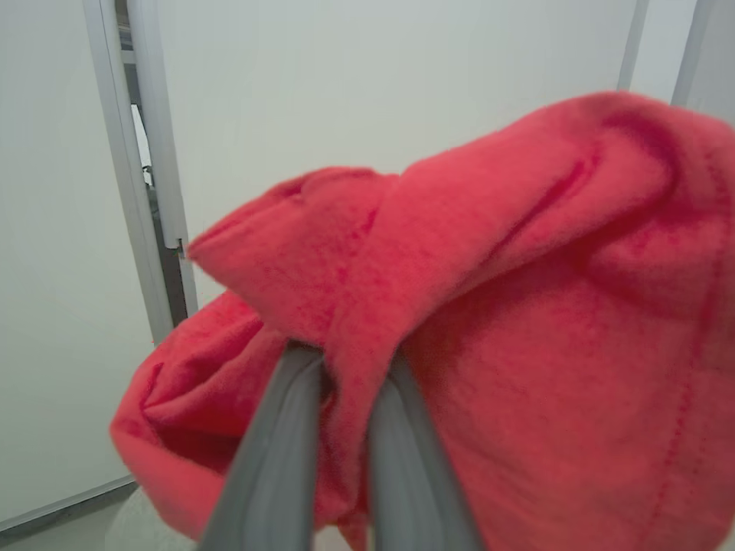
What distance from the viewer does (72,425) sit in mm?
557

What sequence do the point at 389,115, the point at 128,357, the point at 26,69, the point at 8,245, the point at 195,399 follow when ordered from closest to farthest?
the point at 195,399
the point at 26,69
the point at 8,245
the point at 128,357
the point at 389,115

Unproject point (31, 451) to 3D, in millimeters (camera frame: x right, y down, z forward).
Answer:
(-525, 276, 536)

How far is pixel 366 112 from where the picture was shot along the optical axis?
2.024 feet

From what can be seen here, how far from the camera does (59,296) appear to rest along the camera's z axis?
0.48 meters

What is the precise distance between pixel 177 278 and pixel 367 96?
0.42m

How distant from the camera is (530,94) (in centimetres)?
79.2

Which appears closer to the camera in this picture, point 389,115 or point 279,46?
point 279,46

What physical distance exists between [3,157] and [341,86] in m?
0.45

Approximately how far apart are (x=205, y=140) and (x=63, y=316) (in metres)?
0.32

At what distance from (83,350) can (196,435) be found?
573 millimetres

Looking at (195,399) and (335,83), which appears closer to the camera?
(195,399)

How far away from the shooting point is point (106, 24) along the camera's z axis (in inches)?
15.96

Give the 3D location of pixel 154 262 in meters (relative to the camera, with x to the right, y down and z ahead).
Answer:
(-0.318, -0.020, 0.538)

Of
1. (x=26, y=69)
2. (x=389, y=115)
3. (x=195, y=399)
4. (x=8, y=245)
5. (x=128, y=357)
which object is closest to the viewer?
(x=195, y=399)

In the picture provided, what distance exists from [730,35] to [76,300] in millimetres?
1270

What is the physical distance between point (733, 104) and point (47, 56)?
1.18 metres

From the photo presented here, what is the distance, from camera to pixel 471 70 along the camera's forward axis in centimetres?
69.3

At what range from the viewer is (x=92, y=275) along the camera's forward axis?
497 millimetres

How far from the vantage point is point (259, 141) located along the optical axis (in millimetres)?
548

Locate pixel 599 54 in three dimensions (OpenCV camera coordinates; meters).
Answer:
(0.530, -0.505, 0.853)

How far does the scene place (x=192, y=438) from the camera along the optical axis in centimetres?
10.0

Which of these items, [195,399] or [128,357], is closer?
[195,399]
